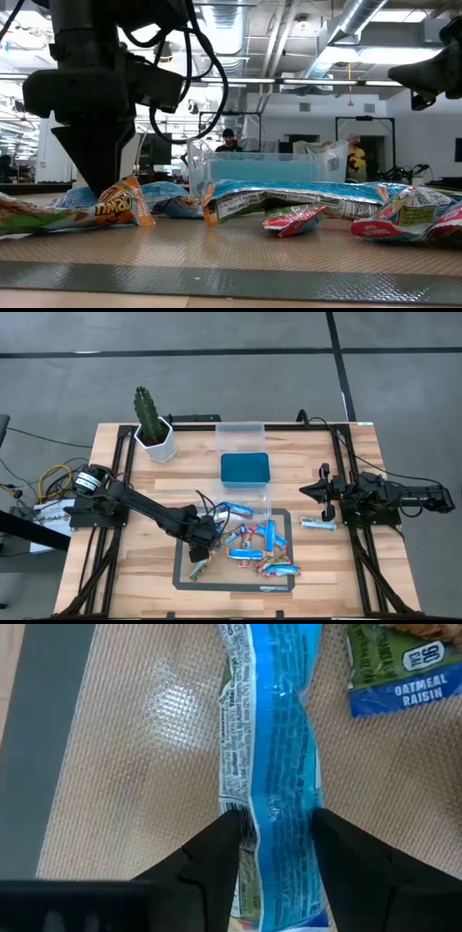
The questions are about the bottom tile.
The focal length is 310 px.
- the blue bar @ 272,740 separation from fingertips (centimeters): 3.1
